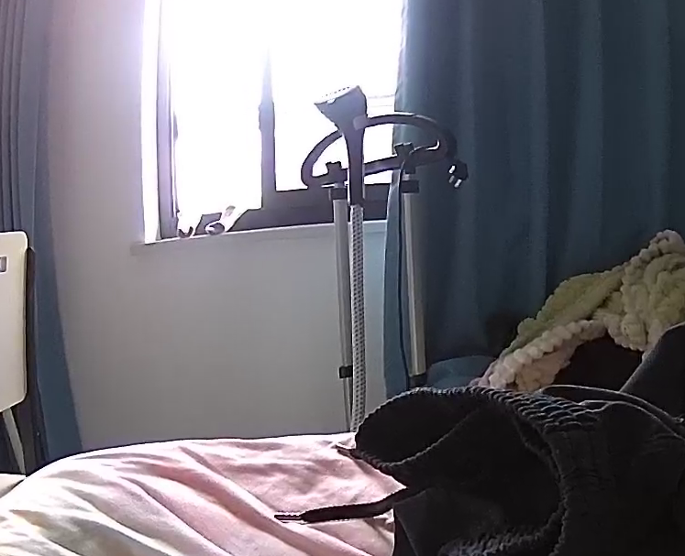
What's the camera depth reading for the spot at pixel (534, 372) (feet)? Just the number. 4.5
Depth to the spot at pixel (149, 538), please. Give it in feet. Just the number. 1.6
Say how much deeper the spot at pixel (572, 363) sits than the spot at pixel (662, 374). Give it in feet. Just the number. 2.6
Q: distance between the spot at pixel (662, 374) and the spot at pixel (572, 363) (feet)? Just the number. 2.7
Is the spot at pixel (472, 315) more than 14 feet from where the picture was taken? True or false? False
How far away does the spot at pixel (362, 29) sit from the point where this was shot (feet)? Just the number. 5.9
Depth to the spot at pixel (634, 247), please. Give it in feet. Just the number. 5.3
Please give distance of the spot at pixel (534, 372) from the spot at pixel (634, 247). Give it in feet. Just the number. 1.7
